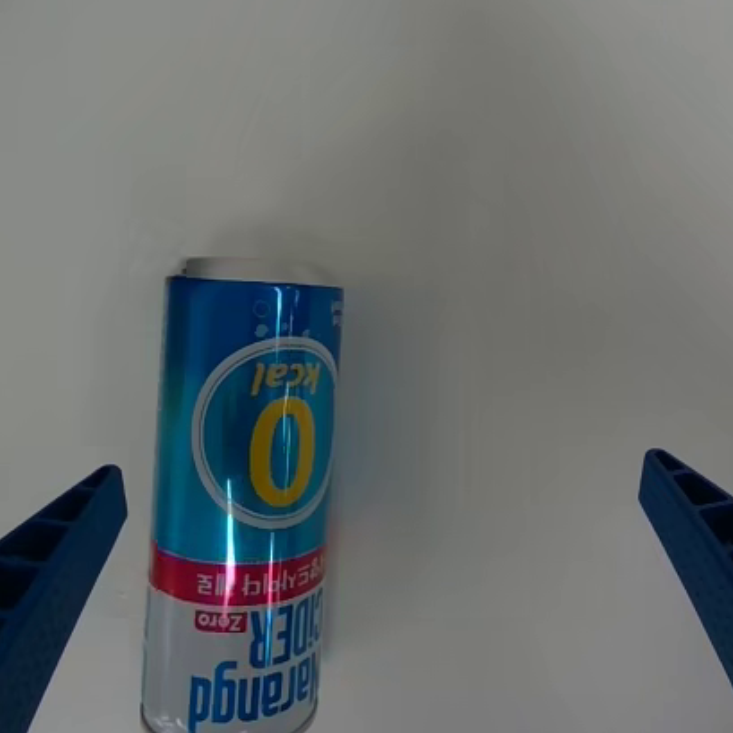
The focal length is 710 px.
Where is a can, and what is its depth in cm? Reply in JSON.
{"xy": [244, 508], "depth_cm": 18.7}
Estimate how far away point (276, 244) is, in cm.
24.0
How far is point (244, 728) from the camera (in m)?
0.187
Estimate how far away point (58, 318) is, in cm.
26.0
